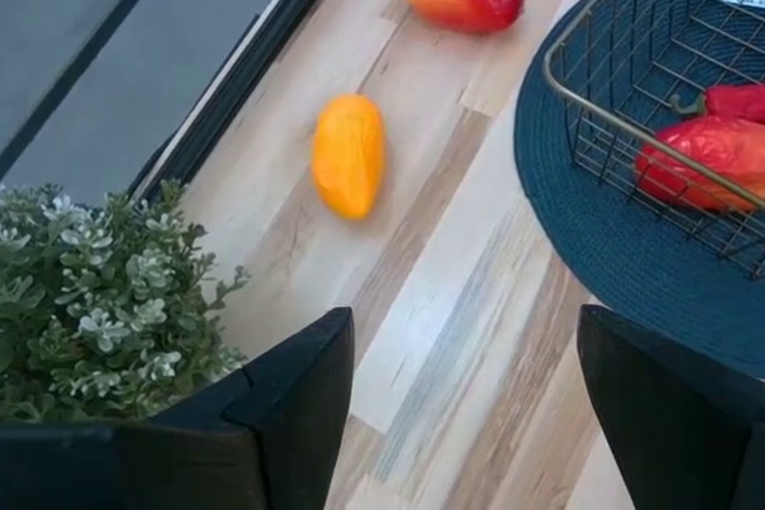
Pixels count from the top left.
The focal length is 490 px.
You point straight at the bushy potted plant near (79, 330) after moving 6.8 inches to the left and 2.4 inches down.
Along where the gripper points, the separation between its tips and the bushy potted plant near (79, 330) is 4.1 inches.
